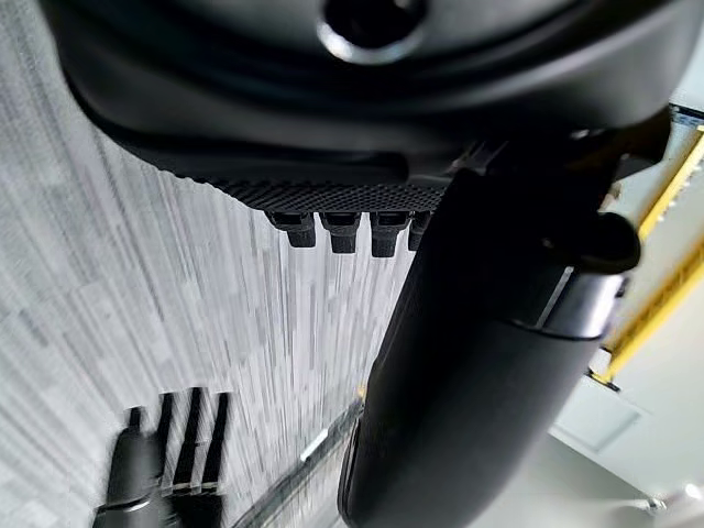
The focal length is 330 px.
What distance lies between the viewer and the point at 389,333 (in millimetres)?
84

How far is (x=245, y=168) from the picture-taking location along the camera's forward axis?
7.3cm

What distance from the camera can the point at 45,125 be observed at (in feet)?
1.542

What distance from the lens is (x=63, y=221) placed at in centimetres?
54.7

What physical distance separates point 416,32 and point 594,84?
30 mm

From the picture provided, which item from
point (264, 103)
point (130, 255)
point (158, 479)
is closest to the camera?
point (264, 103)

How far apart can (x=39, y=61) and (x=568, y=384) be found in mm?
686

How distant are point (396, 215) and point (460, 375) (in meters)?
0.094

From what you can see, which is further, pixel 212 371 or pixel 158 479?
pixel 212 371

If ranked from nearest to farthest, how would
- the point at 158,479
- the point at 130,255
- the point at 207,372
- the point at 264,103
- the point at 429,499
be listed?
the point at 264,103, the point at 429,499, the point at 158,479, the point at 130,255, the point at 207,372

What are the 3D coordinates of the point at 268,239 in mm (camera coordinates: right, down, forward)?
(-296, -118, 963)

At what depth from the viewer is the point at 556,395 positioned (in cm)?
6.7

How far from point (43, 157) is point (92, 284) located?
246 mm

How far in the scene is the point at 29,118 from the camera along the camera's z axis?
45.1 cm

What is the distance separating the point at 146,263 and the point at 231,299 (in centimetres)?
28.0

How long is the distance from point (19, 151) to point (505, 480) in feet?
2.279

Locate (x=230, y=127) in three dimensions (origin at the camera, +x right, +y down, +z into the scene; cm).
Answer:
(-2.6, -2.9, 6.2)

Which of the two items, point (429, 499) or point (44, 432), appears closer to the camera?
point (429, 499)

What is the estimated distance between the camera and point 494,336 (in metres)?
0.062

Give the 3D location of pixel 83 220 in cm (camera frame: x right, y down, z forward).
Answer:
(-49.8, -10.4, 57.0)

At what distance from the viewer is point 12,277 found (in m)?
0.523

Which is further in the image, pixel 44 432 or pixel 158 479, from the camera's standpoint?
pixel 44 432

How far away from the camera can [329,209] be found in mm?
122
